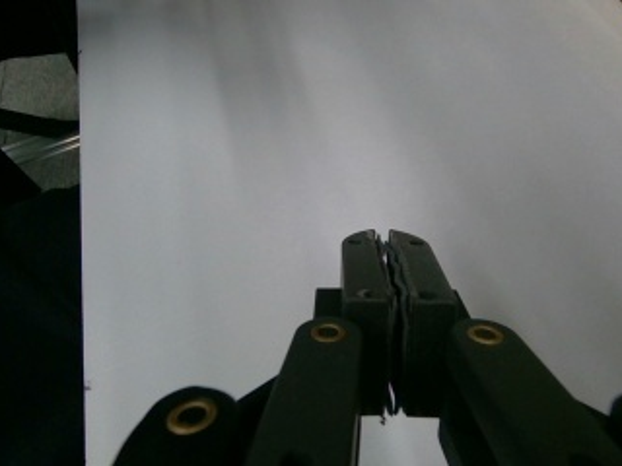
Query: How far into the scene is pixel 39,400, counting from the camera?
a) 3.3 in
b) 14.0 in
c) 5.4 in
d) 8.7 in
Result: d
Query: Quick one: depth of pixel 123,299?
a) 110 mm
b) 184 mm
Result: b
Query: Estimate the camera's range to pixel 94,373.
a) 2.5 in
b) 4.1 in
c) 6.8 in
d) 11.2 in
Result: c
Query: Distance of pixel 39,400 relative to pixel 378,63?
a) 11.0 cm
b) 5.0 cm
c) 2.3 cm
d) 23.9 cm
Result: d
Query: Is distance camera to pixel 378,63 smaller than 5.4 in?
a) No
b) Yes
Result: a
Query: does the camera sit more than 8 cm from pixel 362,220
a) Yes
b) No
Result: a
